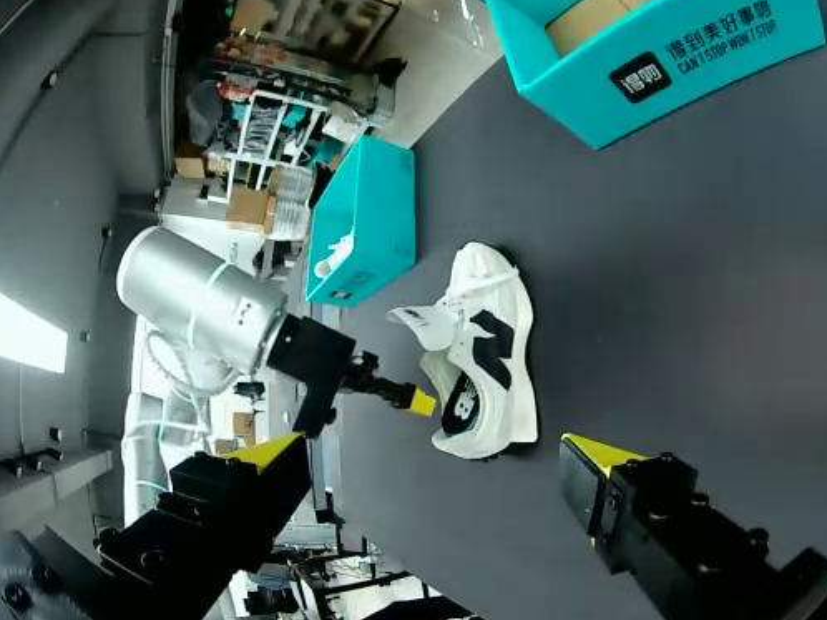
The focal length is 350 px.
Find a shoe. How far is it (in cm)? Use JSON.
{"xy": [472, 334], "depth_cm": 41.2}
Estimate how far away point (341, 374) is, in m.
0.336
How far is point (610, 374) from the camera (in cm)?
33.5
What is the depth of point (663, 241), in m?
0.294
